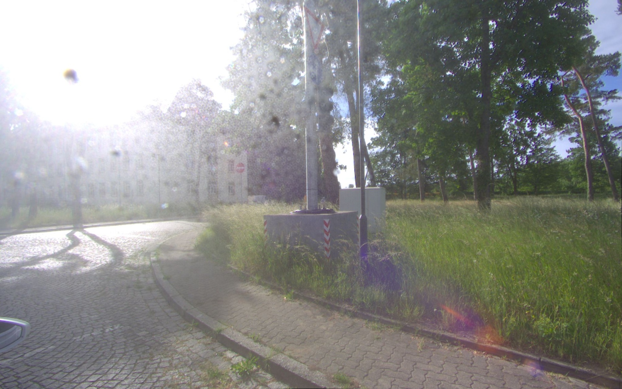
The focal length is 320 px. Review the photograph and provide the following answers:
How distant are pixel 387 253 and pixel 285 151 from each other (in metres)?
15.1

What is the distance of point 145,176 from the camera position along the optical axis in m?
43.6

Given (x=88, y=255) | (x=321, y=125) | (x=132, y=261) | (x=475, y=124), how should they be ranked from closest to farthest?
(x=321, y=125)
(x=132, y=261)
(x=88, y=255)
(x=475, y=124)

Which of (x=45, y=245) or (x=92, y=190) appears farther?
(x=92, y=190)

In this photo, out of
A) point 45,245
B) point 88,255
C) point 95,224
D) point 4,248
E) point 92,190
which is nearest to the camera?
point 88,255

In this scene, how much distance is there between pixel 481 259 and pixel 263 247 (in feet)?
11.7

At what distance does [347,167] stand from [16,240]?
18.6m

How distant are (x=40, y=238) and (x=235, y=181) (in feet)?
132

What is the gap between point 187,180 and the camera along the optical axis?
44652 mm

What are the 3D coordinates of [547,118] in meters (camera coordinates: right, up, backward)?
(10.79, 3.59, -14.54)

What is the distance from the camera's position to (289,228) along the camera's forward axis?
5.86m

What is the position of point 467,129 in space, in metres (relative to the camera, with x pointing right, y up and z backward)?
(7.51, 3.28, -15.29)

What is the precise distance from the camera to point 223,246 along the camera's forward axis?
8.15 m

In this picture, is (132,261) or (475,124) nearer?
(132,261)

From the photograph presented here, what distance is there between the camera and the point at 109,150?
4744cm

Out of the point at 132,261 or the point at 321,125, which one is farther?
the point at 132,261

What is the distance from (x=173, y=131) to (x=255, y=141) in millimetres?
28595

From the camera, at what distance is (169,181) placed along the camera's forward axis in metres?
42.0

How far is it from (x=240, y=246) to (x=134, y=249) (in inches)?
232

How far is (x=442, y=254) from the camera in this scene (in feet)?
18.3

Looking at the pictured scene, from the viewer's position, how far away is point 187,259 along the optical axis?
7995 millimetres

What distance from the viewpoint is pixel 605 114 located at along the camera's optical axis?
135ft

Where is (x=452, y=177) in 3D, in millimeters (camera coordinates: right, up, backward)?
(8181, 1296, -18475)
